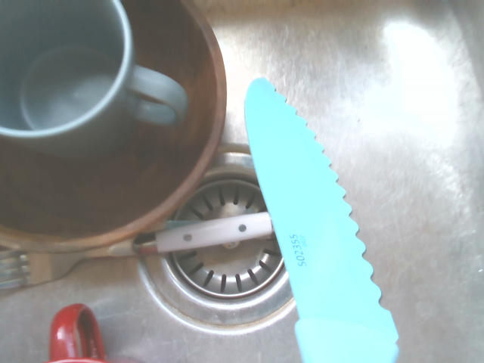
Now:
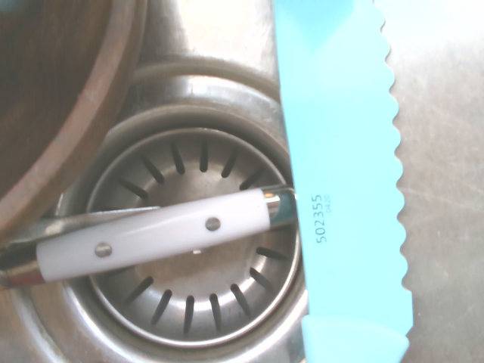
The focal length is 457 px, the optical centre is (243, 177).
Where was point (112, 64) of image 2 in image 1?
[210, 150]
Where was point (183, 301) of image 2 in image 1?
[220, 276]
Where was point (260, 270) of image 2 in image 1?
[264, 261]
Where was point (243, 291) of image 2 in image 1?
[254, 272]
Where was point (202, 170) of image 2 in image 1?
[234, 203]
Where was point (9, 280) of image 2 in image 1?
[140, 249]
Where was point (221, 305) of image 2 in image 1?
[241, 279]
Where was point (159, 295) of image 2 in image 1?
[207, 272]
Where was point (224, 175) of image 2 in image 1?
[247, 207]
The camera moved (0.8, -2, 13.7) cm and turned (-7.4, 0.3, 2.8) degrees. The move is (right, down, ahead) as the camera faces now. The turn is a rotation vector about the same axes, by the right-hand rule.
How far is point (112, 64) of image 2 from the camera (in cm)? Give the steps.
Match in image 1: (210, 150)
Lens distortion: small
Without the rotation = (210, 150) rotated by (7.4, -0.3, -2.8) degrees = (204, 92)
Disparity in x = 204 - 112 = 92 px
Pixels from centre = 204 - 243 = -39 px
Depth = (focal length * move right - pixels from centre * move ahead) / disparity = (457 * 0.8 - (-39) * 13.7) / 92 = (365.6 - (-534.3)) / 92 = 899.9 / 92 = 9.8 cm
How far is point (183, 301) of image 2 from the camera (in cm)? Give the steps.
Match in image 1: (220, 276)
Lens distortion: small
Without the rotation = (220, 276) rotated by (7.4, -0.3, -2.8) degrees = (221, 217)
Disparity in y = 217 - 301 = -84 px
Pixels from centre = 217 - 177 = 40 px
Depth = (focal length * move down - pixels from centre * move ahead) / disparity = (457 * (-2) - 40 * 13.7) / (-84) = (-914 - 548) / (-84) = -1462 / (-84) = 17.4 cm
